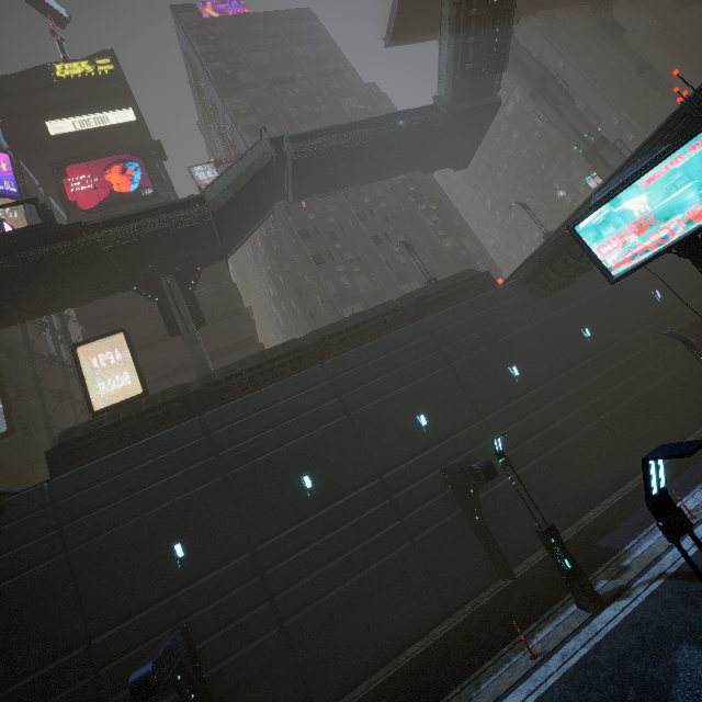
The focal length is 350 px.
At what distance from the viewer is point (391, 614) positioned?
46.0 feet

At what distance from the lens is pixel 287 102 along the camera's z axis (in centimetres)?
3803

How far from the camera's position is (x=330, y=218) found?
115 feet

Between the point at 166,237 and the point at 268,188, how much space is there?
8146 millimetres

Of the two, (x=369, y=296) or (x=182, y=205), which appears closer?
(x=182, y=205)

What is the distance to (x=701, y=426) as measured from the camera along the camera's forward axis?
63.6 ft

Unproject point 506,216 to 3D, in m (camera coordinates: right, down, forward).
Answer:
(30.37, -26.29, 68.69)

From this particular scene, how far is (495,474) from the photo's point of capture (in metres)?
12.9

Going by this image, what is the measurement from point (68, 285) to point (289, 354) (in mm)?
13953

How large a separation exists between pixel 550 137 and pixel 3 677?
74209mm

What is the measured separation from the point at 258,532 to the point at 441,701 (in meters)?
8.15

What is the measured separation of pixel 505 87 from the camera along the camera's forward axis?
57.4m

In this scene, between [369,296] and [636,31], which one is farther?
[636,31]

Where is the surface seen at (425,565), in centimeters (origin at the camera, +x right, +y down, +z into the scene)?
(317, 918, 1502)

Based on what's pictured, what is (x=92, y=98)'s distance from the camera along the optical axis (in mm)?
35469

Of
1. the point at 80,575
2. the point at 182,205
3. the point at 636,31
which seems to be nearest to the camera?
the point at 80,575

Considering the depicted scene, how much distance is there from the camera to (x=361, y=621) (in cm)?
1380

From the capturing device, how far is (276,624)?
1325 centimetres

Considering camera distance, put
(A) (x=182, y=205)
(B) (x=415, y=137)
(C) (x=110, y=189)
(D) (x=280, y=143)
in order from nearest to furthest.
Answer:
(A) (x=182, y=205) → (D) (x=280, y=143) → (B) (x=415, y=137) → (C) (x=110, y=189)

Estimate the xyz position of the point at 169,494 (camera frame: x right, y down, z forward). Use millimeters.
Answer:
(-7362, 5805, 14234)

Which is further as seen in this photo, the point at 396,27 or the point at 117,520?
the point at 396,27

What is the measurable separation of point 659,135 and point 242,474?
67.5ft

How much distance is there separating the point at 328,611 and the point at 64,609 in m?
9.52
